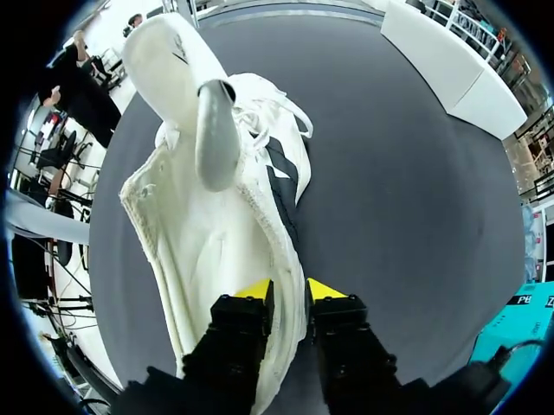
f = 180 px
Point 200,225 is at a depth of 14.4 centimetres.
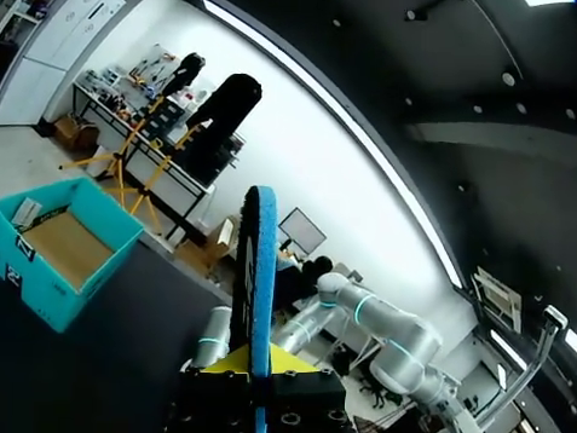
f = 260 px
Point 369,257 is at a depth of 377.2 centimetres.
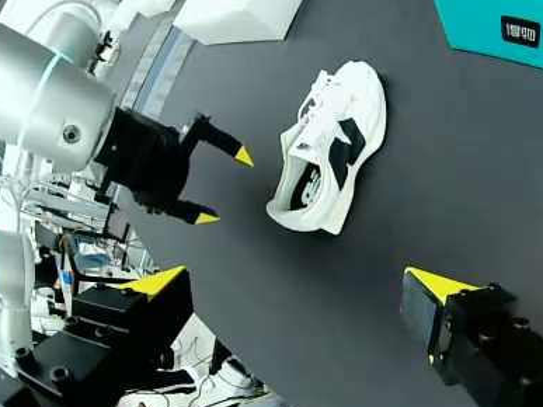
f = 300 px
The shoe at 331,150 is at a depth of 39.1 centimetres.
